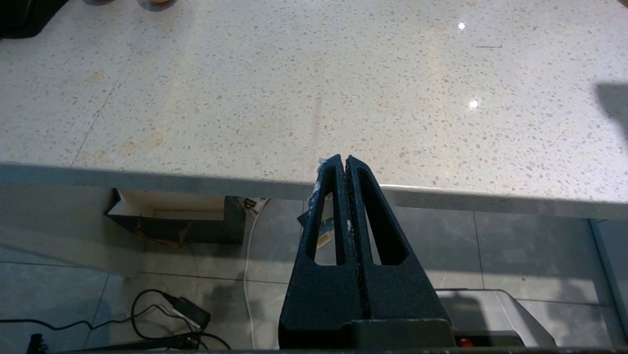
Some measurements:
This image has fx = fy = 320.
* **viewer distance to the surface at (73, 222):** 28.3 in
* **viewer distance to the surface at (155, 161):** 10.3 in
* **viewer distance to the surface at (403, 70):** 11.4 in
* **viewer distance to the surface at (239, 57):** 11.6 in
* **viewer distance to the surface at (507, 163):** 10.0 in
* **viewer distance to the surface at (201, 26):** 12.1 in
